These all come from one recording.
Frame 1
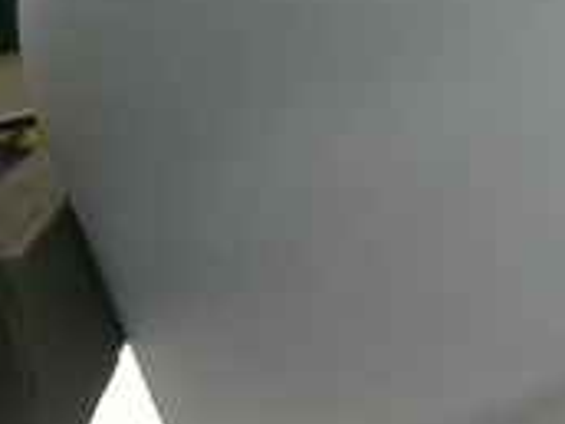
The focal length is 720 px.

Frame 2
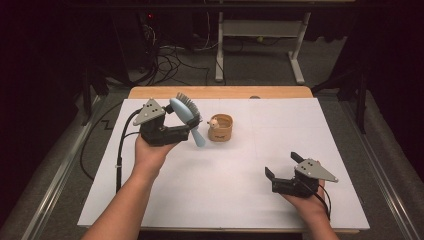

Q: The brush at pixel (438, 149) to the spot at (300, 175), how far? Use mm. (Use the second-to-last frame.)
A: My estimate is 12 mm.
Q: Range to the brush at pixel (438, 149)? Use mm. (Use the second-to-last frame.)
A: Around 60 mm.
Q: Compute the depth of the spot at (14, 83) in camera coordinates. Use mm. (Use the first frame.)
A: The depth is 1667 mm.
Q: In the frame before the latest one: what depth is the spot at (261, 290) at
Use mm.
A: The depth is 72 mm.
